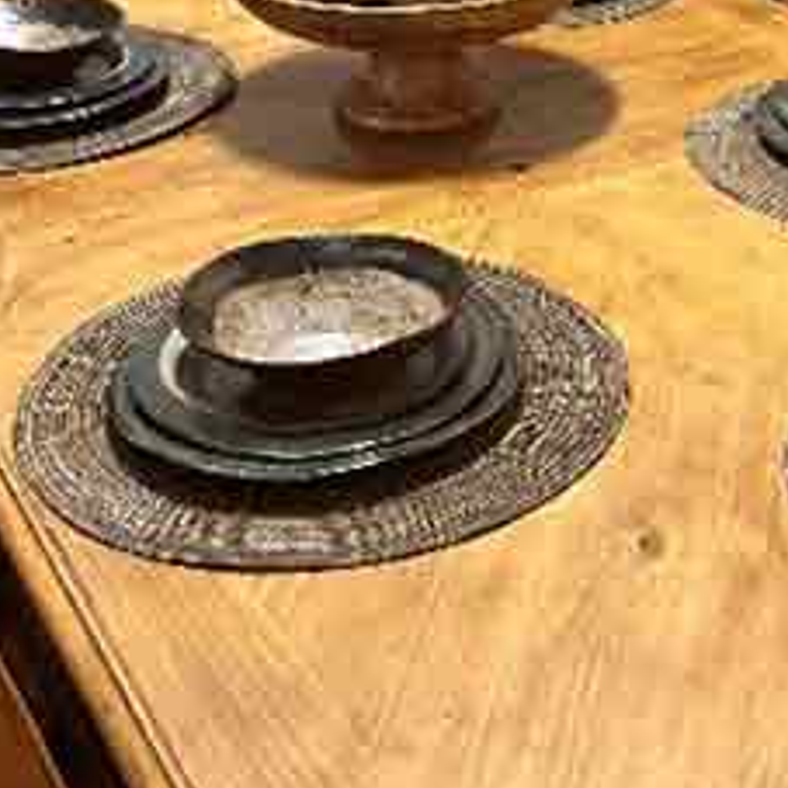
The estimated length of the woven round placemat @ 352,508 is 0.35 m.
The longest measurement of the ceramic place setting @ 317,366 is around 0.25 m.
The maximum extent of the dark dinner plate @ 328,449 is roughly 0.23 m.
